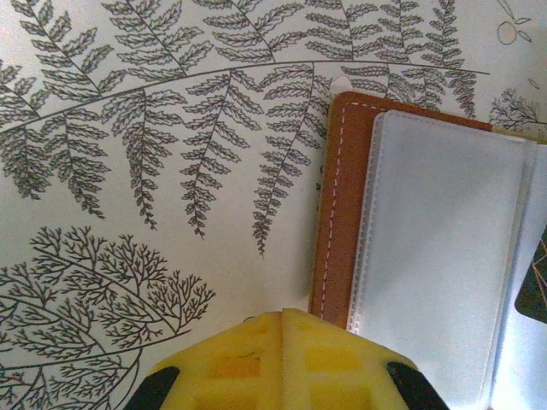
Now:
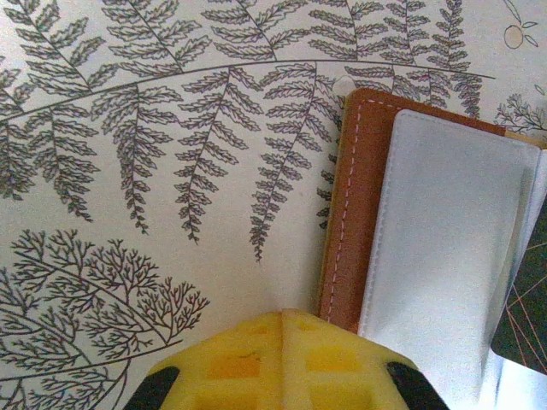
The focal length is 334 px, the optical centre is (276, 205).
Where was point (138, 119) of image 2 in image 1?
[145, 121]
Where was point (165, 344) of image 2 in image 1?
[174, 334]
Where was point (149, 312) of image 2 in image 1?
[159, 303]
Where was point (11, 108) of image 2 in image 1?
[28, 113]
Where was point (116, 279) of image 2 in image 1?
[128, 273]
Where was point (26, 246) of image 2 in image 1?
[43, 242]
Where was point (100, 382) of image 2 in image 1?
[114, 369]
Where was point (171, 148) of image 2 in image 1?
[177, 148]
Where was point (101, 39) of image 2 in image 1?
[109, 47]
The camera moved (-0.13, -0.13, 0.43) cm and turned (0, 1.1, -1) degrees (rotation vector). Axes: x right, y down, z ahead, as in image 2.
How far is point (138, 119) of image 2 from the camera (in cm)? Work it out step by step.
In image 1: (145, 121)
Lens distortion: small
With the camera's turn undone = (145, 121) rotated by (0, -1.1, 1) degrees = (139, 118)
Disparity in x = 139 − 138 = 1 px, too small to triangulate
Depth by eye ≈ 8.0 cm
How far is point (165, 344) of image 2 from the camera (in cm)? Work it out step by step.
In image 1: (174, 334)
Lens distortion: small
With the camera's turn undone = (174, 334) rotated by (0, -1.1, 1) degrees = (165, 333)
Disparity in y = 333 − 344 = -11 px
Pixels from centre = 333 − 205 = 128 px
Depth = (focal length × move down − pixels from centre × move ahead) ÷ disparity = (334 × (-0.13) − 128 × 0.43) ÷ (-11) = (-43.42 − 55.04) ÷ (-11) = -98.46 ÷ (-11) = 9.0 cm
